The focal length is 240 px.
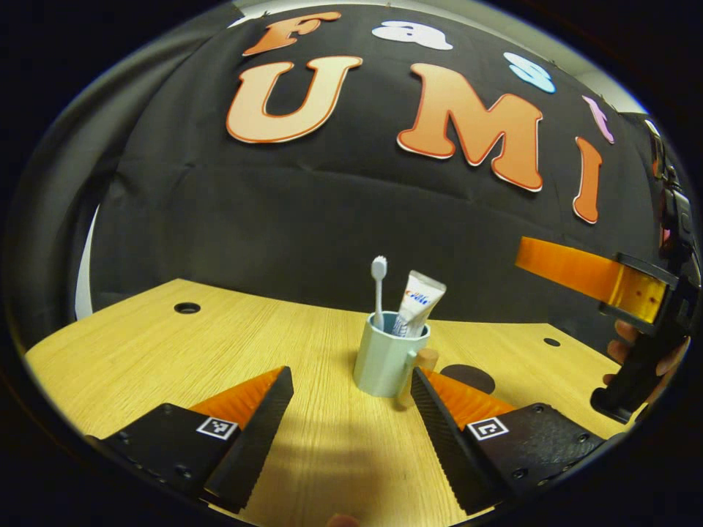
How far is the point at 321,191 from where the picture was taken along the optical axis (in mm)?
467

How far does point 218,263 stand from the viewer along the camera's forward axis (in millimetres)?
510

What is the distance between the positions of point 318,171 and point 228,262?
319 millimetres

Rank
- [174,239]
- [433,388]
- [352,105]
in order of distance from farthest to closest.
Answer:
[174,239] → [352,105] → [433,388]

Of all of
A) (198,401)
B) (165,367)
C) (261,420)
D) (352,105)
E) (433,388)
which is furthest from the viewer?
(352,105)

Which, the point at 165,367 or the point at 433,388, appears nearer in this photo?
the point at 433,388

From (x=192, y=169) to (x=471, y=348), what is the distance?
790 mm

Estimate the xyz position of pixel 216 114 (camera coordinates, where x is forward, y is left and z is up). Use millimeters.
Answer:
(406, 343, 438)

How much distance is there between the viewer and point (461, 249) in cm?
49.4

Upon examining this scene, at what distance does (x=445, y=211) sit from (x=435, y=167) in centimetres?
11.1

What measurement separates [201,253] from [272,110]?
434 mm

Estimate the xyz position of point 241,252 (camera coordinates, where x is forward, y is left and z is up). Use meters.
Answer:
(0.504, 0.257, 0.029)

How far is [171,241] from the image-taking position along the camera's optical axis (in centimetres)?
48.7

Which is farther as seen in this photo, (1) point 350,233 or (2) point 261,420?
(1) point 350,233

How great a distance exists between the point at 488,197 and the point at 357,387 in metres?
0.506

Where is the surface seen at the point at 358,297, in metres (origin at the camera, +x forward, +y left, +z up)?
(0.532, -0.016, -0.089)

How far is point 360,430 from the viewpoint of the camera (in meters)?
0.191

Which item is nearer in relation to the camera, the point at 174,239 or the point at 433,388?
the point at 433,388

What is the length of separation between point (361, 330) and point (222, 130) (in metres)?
0.617

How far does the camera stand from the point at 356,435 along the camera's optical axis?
0.598 feet

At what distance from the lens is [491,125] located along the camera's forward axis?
15.01 inches

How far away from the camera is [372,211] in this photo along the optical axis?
1.565ft

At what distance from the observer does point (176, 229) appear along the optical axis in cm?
48.1
